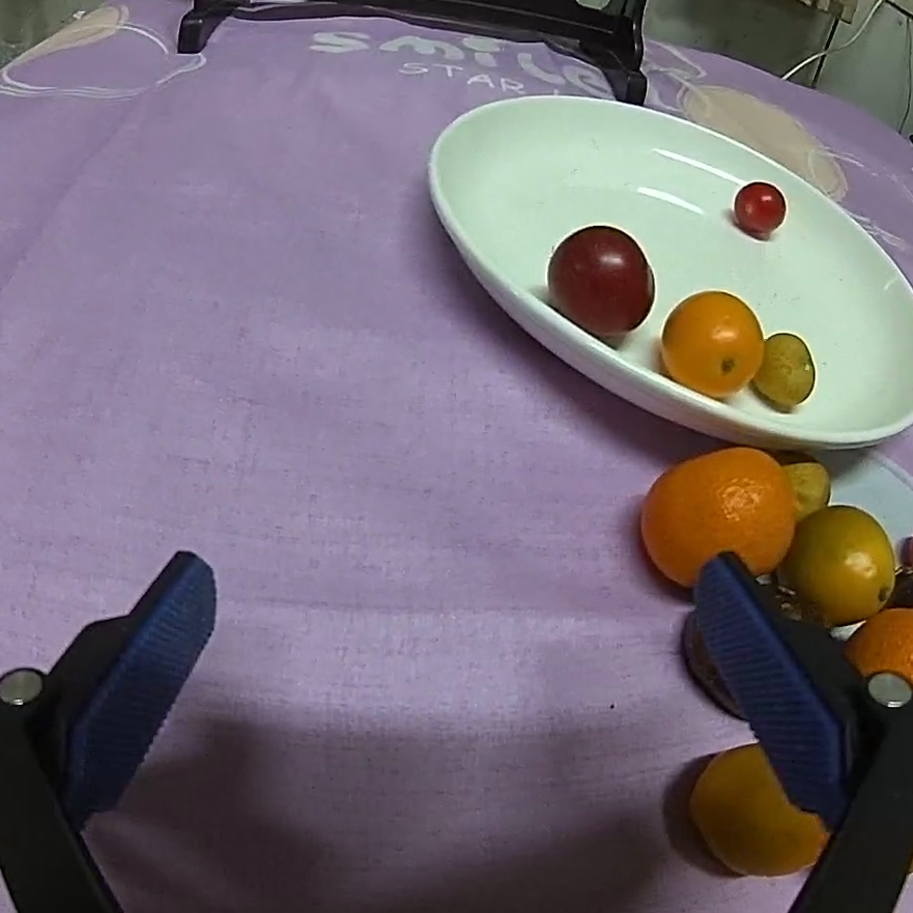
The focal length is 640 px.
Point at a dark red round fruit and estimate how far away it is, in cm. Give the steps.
Position in the image: (599, 270)
Opposite edges: (548, 280), (653, 280)
Span in pixels = 653 - 548 = 105 px
Actual span ~ 3.7 cm
Depth = focal length * actual span / span in pixels = 640 * 3.7 / 105 = 22.6 cm
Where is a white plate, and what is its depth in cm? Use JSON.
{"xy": [524, 172], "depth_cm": 30.9}
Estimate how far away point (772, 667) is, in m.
0.079
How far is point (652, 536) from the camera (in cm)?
16.6
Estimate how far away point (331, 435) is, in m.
0.187
